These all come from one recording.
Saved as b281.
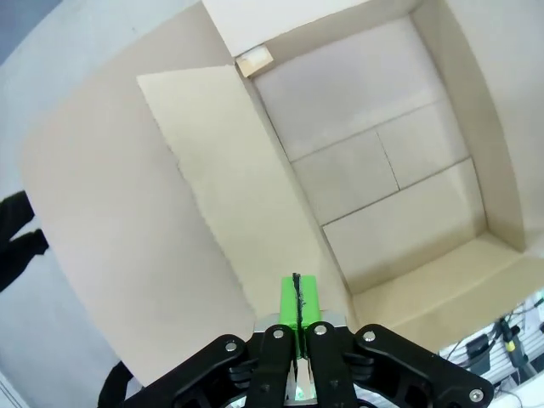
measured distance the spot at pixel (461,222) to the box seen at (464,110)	0.168 m.
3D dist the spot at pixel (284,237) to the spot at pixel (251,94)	0.156 m.
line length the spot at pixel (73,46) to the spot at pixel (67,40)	0.070 m.
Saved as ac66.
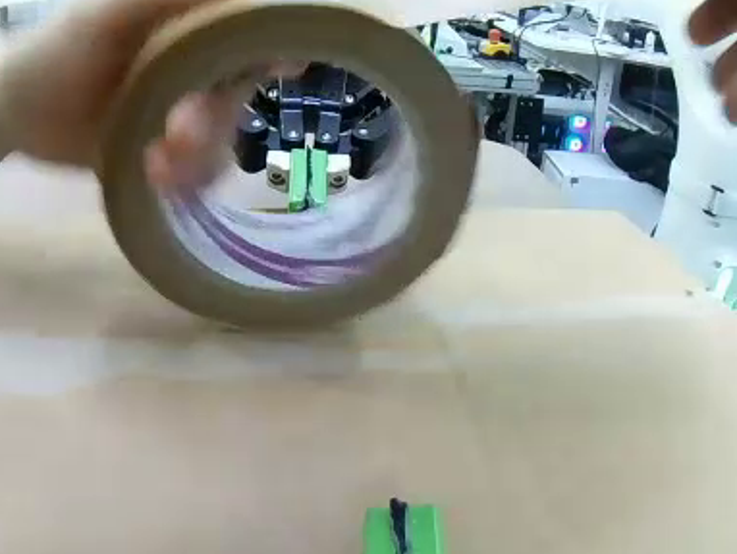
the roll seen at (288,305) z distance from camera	0.230 m.
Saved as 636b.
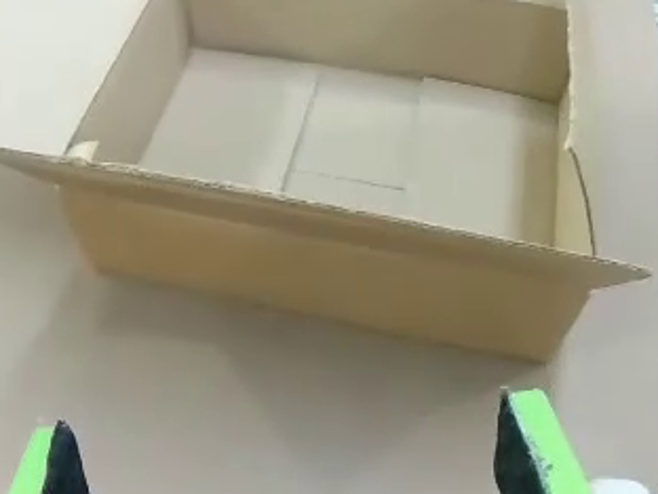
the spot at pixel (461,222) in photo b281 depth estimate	0.405 m.
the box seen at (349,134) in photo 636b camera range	0.642 m.
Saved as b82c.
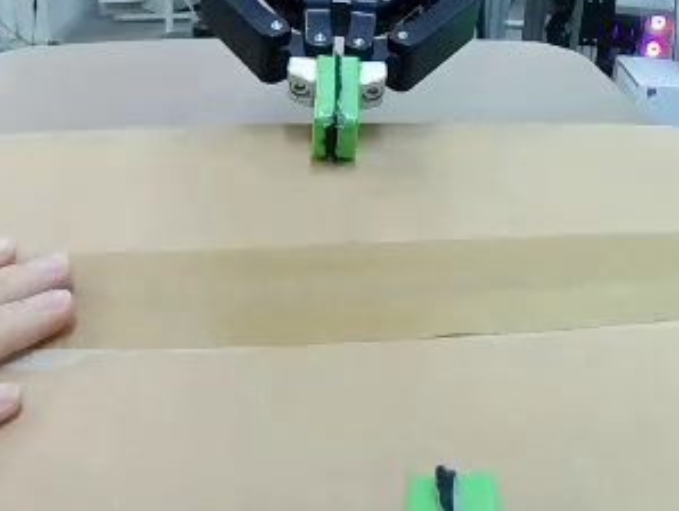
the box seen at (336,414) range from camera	0.198 m.
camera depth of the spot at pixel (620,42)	2.226 m.
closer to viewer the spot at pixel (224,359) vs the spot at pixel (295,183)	The spot at pixel (224,359).
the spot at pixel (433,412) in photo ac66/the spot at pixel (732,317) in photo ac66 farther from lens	The spot at pixel (732,317) in photo ac66.
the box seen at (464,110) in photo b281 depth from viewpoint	0.340 m.
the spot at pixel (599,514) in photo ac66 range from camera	0.179 m.
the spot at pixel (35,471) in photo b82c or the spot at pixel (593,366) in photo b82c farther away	The spot at pixel (593,366) in photo b82c.
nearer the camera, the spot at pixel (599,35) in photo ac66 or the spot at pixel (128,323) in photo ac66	The spot at pixel (128,323) in photo ac66.
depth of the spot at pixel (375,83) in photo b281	0.373 m.
